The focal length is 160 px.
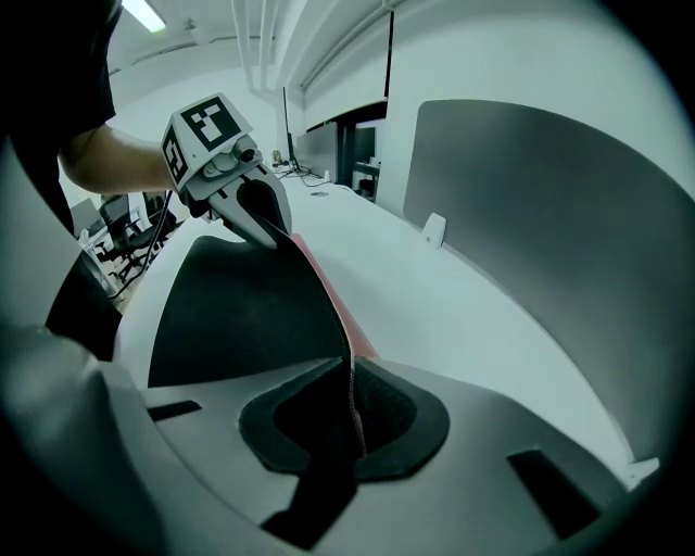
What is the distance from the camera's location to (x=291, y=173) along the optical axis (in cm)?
94.6

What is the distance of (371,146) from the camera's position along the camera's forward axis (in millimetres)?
1595

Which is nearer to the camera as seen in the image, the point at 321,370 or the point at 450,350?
the point at 321,370

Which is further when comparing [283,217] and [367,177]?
[367,177]

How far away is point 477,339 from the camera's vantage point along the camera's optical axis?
0.491ft

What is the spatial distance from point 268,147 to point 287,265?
3.15 metres

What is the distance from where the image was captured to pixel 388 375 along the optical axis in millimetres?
81

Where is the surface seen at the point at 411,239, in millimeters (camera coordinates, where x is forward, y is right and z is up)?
(312, 123, 73)

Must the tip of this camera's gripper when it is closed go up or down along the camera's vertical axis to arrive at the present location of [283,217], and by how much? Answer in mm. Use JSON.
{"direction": "up", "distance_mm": 131}

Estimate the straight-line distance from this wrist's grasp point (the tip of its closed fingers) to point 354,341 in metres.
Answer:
0.05

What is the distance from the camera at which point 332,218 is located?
372 millimetres

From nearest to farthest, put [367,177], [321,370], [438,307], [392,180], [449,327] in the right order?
1. [321,370]
2. [449,327]
3. [438,307]
4. [392,180]
5. [367,177]

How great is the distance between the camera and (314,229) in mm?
327

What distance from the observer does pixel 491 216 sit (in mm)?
182

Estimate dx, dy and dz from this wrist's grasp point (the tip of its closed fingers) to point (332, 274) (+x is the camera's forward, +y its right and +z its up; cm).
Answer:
(11.8, -1.6, 5.5)

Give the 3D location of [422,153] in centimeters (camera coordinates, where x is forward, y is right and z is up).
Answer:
(24.4, 13.5, 22.4)

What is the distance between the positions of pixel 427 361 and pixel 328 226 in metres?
0.30

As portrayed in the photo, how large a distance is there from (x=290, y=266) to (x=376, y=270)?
0.388 feet

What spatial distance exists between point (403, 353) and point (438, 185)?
0.896 ft

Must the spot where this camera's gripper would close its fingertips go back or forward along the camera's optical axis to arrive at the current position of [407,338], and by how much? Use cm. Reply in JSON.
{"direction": "forward", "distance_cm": 4.8}

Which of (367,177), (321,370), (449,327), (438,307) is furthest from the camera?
(367,177)

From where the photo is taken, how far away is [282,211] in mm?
203

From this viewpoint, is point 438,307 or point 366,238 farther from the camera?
point 366,238

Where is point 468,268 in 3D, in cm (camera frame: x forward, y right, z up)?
(24.5, 20.5, 1.2)

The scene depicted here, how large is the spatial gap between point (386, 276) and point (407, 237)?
0.14 m

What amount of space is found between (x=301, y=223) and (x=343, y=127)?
145.8 cm

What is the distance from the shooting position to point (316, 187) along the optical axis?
2.058ft
